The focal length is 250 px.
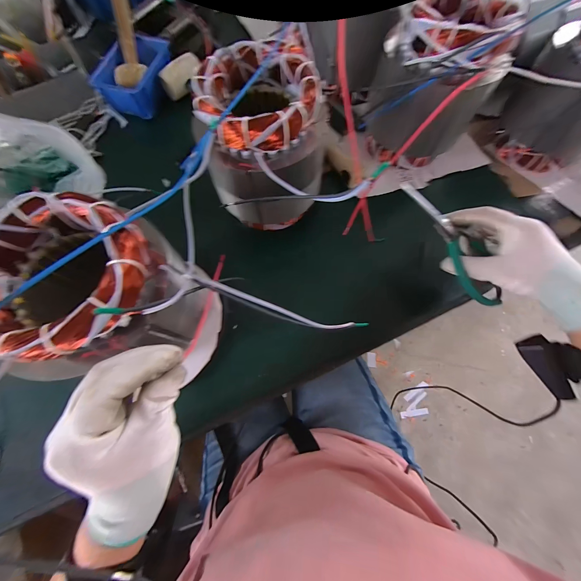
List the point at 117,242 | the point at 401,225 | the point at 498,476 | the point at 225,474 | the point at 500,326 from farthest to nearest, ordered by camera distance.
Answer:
the point at 500,326 → the point at 498,476 → the point at 225,474 → the point at 401,225 → the point at 117,242

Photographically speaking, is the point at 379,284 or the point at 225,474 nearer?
the point at 379,284

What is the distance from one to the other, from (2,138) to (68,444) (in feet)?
1.297

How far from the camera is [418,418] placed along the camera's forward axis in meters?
1.006

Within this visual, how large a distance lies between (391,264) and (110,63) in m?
0.614

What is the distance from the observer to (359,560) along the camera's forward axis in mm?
184

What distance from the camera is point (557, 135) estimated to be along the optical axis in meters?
0.377

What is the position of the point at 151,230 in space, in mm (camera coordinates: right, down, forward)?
(-138, -60, 248)

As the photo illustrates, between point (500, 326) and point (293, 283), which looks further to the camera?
point (500, 326)

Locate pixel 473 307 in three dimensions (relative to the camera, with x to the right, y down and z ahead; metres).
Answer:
(0.823, 0.076, 1.128)

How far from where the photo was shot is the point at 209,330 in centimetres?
33.5

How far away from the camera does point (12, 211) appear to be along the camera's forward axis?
0.647 ft

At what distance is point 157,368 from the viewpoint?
16.8cm

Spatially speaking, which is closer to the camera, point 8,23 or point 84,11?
point 8,23

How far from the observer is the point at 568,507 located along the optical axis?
0.905m

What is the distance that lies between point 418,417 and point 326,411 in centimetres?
72.5

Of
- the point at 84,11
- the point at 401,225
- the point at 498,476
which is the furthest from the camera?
the point at 498,476

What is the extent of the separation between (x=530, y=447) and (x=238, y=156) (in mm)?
1445

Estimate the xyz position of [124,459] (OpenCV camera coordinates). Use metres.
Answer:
(-0.111, 0.113, 0.167)

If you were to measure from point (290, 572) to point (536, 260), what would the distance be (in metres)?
0.363

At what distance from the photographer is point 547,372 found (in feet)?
0.921

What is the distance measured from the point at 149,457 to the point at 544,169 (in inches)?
27.28

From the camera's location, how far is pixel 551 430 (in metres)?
0.928
